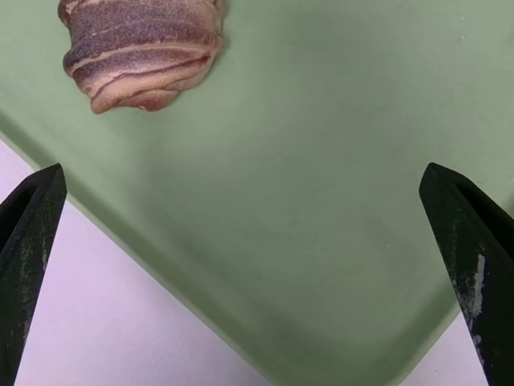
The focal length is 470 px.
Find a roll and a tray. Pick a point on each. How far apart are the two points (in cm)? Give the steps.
Roll: at (143, 17), depth ≈ 17.3 cm
Tray: at (349, 153), depth ≈ 18.9 cm
Gap in the image plane ≈ 9.5 cm
Depth gap = 18.9 − 17.3 = 1.6 cm
Straight-line distance = √(gap in the image plane² + depth gap²) = √(9.5² + 1.6²) = 9.6 cm
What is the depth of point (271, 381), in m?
0.178
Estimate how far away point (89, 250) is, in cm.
21.1
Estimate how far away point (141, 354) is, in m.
0.199
